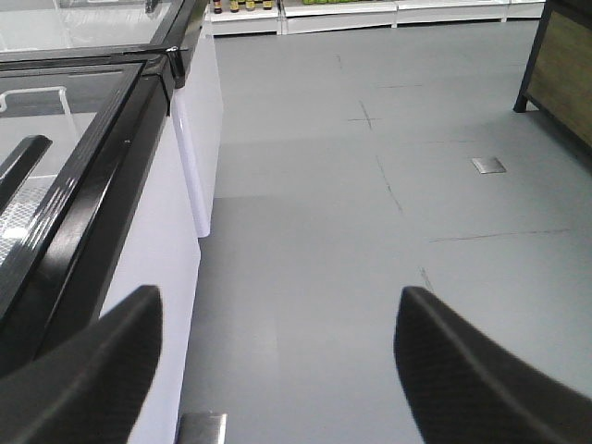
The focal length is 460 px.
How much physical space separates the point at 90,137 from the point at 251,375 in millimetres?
841

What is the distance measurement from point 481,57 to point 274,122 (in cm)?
154.3

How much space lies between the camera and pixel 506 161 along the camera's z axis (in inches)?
79.16

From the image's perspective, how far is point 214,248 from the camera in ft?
5.420

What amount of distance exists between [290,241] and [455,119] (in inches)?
48.33

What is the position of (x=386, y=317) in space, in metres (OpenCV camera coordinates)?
(0.303, 0.346, 1.366)

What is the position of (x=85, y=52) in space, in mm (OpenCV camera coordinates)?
(-395, -298, 915)

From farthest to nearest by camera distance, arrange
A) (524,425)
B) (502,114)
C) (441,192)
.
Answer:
(502,114) > (441,192) > (524,425)

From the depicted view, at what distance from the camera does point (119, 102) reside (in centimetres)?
72.1

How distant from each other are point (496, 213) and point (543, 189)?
0.900 ft

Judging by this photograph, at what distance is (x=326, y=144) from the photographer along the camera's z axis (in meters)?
2.201

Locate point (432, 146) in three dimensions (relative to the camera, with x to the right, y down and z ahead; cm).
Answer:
(69.0, -25.9, 213.7)

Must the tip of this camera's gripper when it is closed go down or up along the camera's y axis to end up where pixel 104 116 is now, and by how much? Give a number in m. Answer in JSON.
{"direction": "up", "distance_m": 0.158}

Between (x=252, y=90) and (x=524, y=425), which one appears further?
(x=252, y=90)

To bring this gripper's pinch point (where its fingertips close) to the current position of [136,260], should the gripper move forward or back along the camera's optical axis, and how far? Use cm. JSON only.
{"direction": "forward", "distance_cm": 51.4}

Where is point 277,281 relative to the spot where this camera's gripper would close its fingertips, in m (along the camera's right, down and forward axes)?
(-0.022, 0.233, 1.383)

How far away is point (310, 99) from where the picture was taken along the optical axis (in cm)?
262.6

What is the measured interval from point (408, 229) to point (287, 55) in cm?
196.0

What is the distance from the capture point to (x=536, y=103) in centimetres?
221.7

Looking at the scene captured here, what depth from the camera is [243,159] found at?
2136 millimetres

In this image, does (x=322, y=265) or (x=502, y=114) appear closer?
(x=322, y=265)

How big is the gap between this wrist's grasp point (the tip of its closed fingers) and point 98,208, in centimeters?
42.5

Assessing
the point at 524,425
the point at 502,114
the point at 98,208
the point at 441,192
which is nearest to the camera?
the point at 524,425

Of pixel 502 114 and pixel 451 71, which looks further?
pixel 451 71

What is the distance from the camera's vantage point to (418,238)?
5.370ft

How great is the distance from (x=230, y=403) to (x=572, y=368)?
2.941 ft

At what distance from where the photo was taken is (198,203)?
111.7 cm
